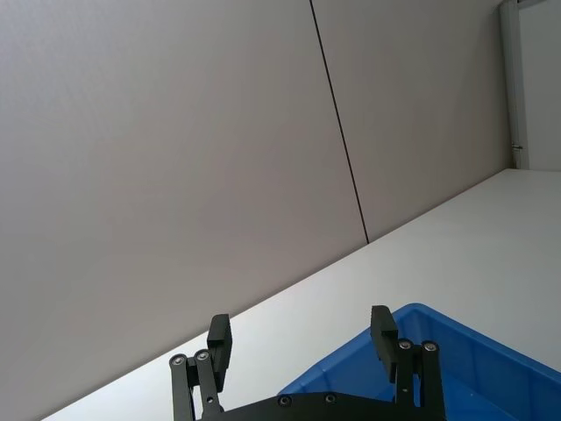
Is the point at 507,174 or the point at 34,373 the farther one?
the point at 507,174

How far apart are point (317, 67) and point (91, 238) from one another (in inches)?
16.06

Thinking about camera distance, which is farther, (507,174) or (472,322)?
(507,174)

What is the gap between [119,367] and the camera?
46.6 centimetres

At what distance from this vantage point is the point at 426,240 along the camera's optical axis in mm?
596

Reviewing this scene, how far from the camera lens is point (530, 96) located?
0.67 m

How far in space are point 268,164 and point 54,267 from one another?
0.31 m

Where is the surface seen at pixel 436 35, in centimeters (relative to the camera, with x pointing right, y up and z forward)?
(28.4, 31.1, 62.8)

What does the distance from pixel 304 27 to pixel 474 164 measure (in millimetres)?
475

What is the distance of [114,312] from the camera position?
1.481 ft

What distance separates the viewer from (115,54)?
0.42m

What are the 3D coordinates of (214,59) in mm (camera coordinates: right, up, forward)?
(-93, 201, 473)

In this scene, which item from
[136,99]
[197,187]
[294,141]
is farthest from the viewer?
[294,141]

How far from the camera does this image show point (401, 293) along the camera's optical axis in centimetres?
48.7

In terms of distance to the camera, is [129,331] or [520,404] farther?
[129,331]

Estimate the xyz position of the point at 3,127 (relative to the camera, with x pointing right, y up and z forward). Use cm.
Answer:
(-30.7, 8.6, 37.8)

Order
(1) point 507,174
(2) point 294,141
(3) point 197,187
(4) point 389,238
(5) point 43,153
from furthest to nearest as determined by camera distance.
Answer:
(1) point 507,174
(4) point 389,238
(2) point 294,141
(3) point 197,187
(5) point 43,153

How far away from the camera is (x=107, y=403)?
0.43 m

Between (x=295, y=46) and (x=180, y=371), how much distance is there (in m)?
0.49

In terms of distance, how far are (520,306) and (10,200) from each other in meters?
0.60

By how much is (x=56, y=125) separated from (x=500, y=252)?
2.049ft

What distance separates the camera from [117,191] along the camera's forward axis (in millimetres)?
438

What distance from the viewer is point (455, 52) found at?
0.66 meters
